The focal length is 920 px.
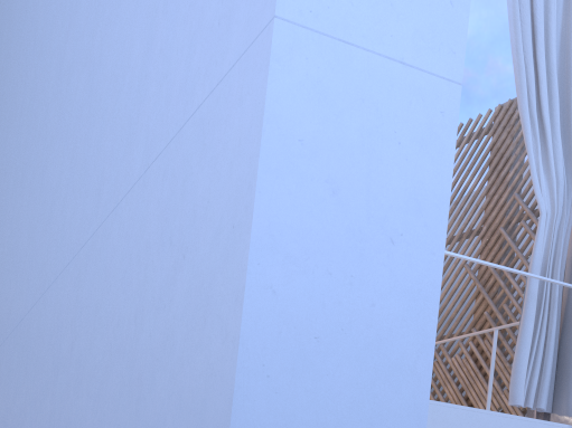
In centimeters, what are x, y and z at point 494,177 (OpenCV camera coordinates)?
(154, -26, 710)

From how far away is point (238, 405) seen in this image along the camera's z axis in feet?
2.54

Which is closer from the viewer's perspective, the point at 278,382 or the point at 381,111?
the point at 278,382

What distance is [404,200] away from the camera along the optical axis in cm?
88

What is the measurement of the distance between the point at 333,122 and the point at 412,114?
0.27 feet

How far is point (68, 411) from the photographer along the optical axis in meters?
1.53

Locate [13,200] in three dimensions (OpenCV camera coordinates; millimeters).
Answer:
(-851, -24, 3111)

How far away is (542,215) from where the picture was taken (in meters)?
3.48

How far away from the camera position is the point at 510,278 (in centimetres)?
649

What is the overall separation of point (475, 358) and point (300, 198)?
6.08 metres

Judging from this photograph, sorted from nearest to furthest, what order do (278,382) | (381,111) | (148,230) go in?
(278,382) → (381,111) → (148,230)

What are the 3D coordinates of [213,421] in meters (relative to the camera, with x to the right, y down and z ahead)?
(-0.07, 0.18, 0.81)

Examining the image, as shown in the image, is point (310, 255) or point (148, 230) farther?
point (148, 230)

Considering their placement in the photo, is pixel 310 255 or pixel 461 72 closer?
pixel 310 255

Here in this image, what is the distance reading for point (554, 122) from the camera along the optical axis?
11.8 feet

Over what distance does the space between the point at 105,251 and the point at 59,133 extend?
829 millimetres

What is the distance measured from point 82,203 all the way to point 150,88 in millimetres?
472

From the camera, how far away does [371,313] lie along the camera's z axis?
0.84m

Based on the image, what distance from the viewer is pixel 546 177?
3557 mm

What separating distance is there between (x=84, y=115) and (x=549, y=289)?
2073mm

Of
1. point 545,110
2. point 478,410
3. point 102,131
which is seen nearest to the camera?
point 102,131

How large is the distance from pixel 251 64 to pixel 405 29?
145 millimetres

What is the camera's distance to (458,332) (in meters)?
6.94
